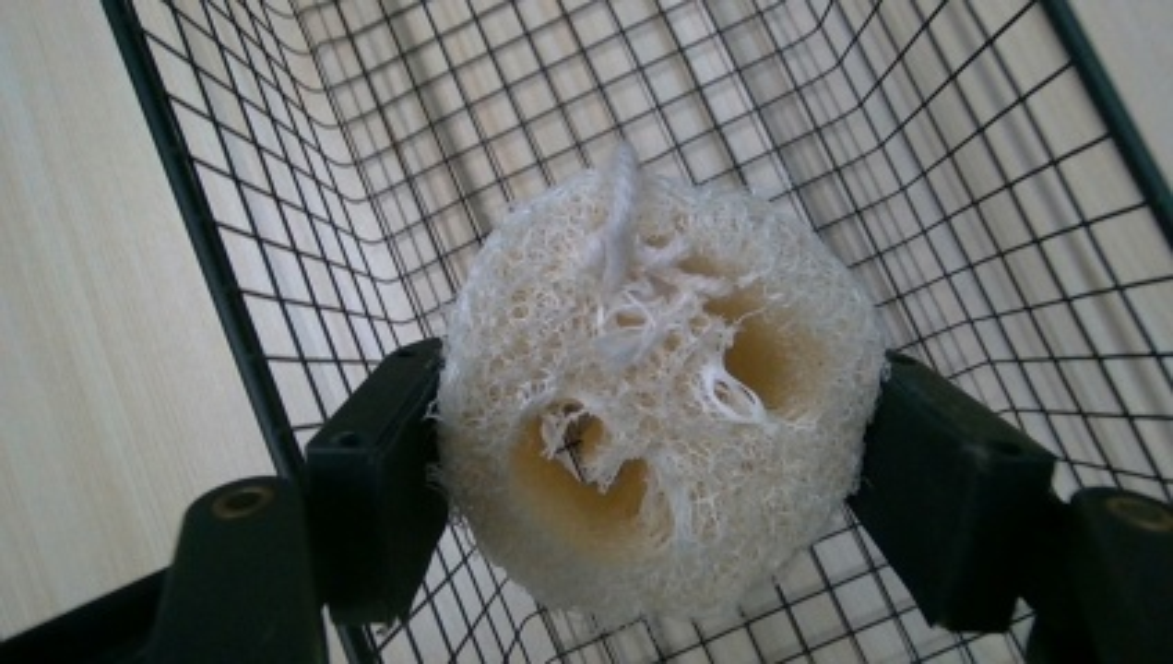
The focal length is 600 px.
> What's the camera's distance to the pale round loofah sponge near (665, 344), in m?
roughly 0.067m
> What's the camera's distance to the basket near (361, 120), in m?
roughly 0.186m
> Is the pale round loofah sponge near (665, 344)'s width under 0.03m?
no
